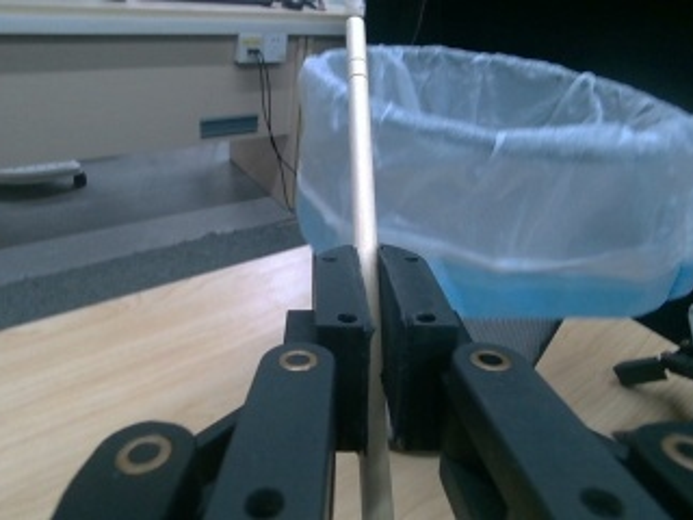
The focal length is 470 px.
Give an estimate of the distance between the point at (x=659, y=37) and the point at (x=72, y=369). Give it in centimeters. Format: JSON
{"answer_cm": 125.4}
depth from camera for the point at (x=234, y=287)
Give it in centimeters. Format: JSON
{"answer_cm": 53.3}
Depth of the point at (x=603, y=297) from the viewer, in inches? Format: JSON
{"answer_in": 10.2}
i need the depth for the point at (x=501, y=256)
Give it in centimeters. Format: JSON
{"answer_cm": 24.6}
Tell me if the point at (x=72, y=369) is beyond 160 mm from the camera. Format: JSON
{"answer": true}
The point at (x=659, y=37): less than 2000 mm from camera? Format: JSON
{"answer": true}
